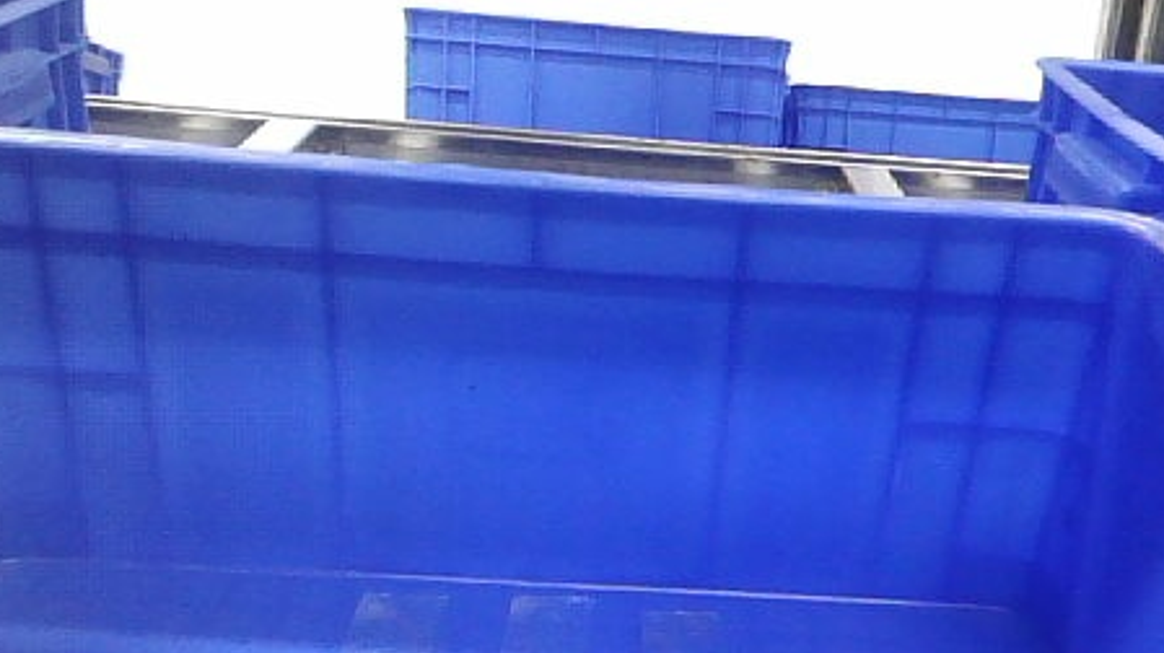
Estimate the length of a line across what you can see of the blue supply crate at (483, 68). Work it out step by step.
True span ≈ 42.4 cm
Edge pixels: (409, 63), (783, 94)
Span in the image = √((783 − 409)² + (94 − 63)²) = 375 px
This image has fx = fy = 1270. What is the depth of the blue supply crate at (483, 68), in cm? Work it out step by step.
Depth = focal length × true span ÷ span in the image = 1270 × 42.4 ÷ 375 = 143.6 cm
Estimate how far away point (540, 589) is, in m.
0.485
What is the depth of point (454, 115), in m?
1.441
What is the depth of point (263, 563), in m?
0.478
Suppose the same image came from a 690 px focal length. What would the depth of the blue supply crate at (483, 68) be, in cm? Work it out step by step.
Depth = focal length × true span ÷ span in the image = 690 × 42.4 ÷ 375 = 78.0 cm
